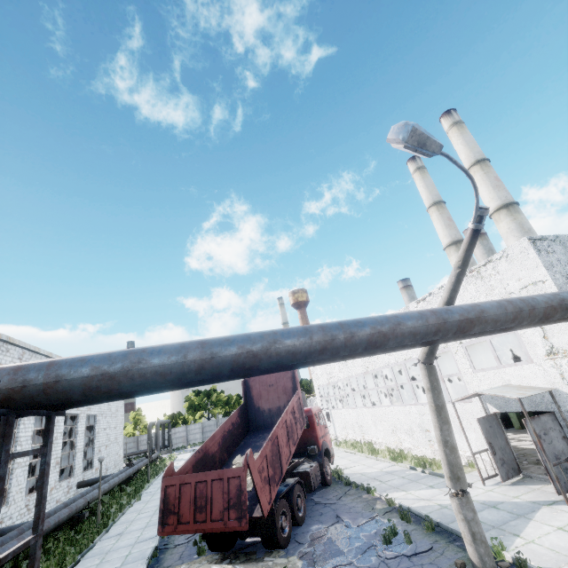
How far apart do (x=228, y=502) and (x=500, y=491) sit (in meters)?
9.53

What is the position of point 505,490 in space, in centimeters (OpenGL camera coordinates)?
(782, -729, -1003)

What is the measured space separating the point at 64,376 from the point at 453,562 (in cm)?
946

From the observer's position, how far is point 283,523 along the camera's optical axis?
933cm

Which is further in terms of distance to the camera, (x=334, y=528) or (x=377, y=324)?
(x=334, y=528)

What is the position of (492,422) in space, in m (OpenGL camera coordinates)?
(8.37, -5.59, -11.42)

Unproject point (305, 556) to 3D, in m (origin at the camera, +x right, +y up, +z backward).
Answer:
(0.63, -7.97, -8.29)

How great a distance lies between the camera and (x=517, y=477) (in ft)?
35.8

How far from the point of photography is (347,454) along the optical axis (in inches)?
805

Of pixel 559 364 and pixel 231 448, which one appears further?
pixel 231 448

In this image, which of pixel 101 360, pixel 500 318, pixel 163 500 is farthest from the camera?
pixel 163 500

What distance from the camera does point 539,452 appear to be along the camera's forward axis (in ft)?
30.0

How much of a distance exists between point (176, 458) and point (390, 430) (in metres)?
33.7

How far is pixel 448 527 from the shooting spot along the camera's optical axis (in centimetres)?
819

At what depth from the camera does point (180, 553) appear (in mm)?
10344

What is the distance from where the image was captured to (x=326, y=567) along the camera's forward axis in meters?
7.65

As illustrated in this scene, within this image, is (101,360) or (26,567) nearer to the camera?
(101,360)

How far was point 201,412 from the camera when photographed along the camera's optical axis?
5838 cm

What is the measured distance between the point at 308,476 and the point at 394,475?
5099 mm

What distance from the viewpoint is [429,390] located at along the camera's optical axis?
736 centimetres

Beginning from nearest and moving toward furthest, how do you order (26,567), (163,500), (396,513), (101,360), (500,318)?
(101,360), (500,318), (163,500), (396,513), (26,567)

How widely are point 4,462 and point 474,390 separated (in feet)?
49.5

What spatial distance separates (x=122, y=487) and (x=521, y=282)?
102ft
